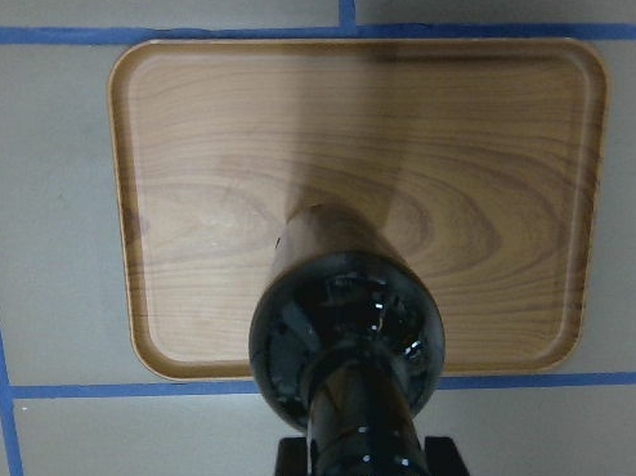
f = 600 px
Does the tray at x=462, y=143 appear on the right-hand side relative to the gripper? yes
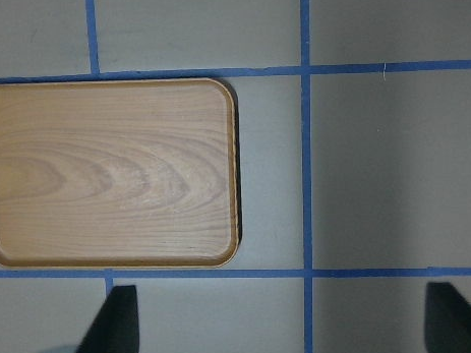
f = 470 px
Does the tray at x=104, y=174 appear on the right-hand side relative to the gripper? no
